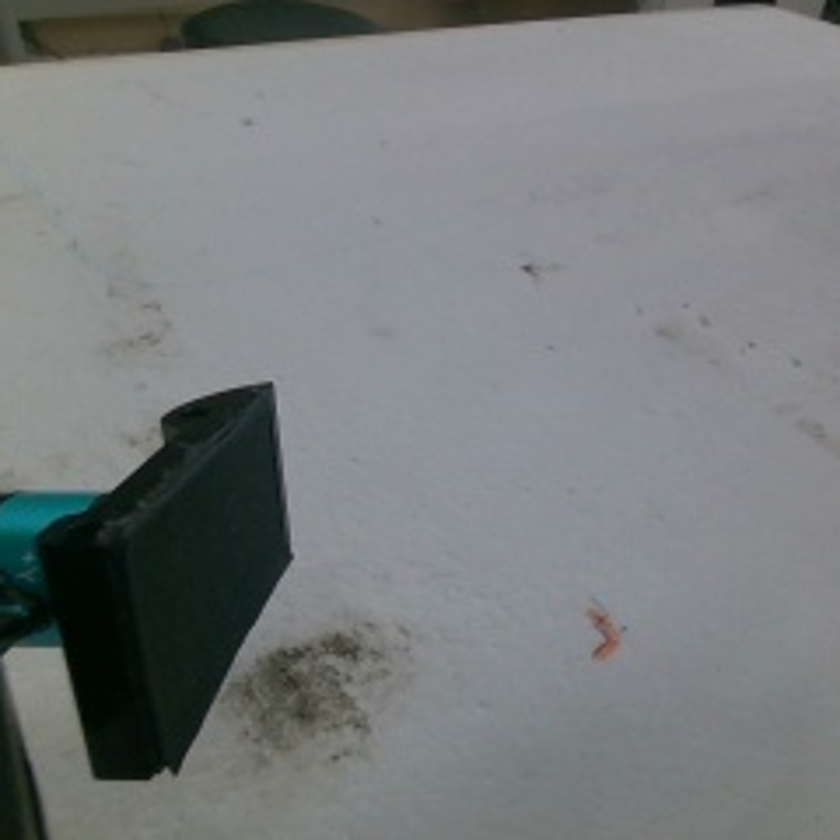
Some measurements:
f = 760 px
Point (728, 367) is 0mm above the work surface.
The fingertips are 45mm off the work surface.
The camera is 122mm above the work surface.
